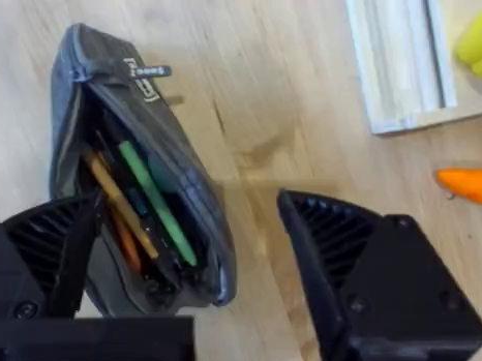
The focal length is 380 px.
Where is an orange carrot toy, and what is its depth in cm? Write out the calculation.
Pixel: (475, 186)
Opposite edges: (472, 202), (481, 170)
Apparent size = sqrt((481 - 472)^2 + (202 - 170)^2) = 33 px
Physical size: about 2.8 cm
Depth = focal length * physical size / apparent size = 380 * 2.8 / 33 = 32.2 cm
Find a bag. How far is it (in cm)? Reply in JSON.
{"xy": [113, 155], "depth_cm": 29.0}
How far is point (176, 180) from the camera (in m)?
0.246
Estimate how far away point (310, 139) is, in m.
0.331
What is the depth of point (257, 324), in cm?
33.2
